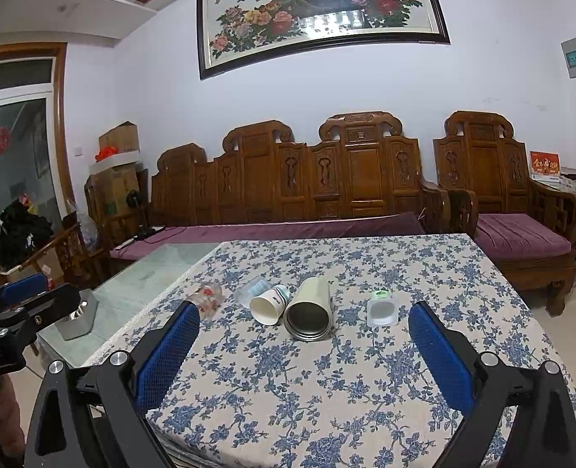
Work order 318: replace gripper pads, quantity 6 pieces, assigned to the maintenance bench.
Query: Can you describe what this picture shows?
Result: Two robot grippers with blue pads reach toward a cloth-covered table holding several cups and containers, in a room with carved wooden seating along the wall.
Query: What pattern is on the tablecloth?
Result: The tablecloth has a blue floral pattern on a pale background.
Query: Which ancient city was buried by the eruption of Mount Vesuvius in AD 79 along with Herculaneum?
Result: Pompeii was buried in that eruption.
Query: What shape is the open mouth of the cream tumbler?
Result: The mouth of the tumbler is round.
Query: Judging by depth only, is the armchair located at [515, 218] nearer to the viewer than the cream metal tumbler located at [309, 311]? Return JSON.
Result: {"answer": false}
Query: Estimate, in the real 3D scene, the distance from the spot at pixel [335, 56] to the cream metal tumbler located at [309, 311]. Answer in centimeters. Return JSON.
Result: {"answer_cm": 160}
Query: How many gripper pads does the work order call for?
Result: The work order calls for 6 pieces.
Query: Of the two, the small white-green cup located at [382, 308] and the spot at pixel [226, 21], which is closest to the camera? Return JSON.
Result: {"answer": "small white-green cup located at [382, 308]"}
